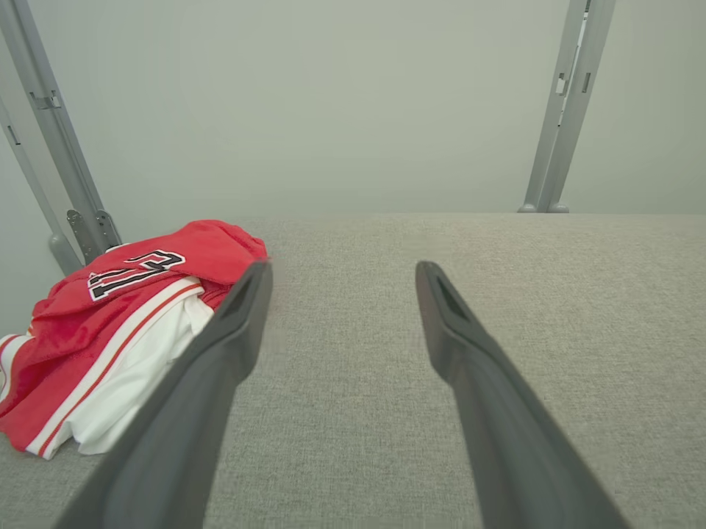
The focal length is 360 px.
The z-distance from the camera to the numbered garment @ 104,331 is twenty-five centimetres.
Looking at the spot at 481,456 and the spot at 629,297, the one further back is the spot at 629,297.
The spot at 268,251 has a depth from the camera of thirty-nine centimetres.
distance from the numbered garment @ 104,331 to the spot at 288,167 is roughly fifty-six centimetres
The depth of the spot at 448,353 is eight centimetres.
